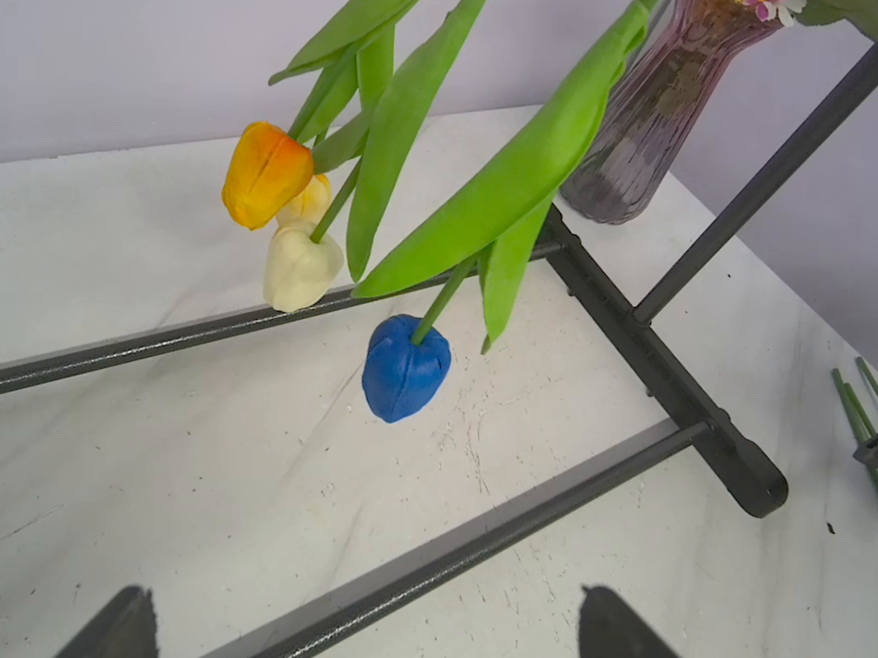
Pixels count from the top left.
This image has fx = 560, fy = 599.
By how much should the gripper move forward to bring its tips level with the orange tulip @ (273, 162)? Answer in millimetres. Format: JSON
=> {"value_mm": 162}
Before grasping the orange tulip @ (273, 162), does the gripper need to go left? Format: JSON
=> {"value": true}
